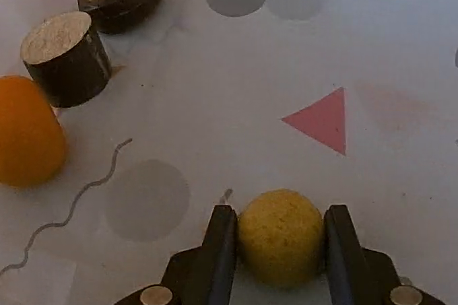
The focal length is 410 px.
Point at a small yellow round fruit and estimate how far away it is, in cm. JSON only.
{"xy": [280, 237], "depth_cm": 10.5}
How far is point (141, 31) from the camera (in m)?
0.188
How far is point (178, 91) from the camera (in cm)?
16.4
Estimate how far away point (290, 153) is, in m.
0.144
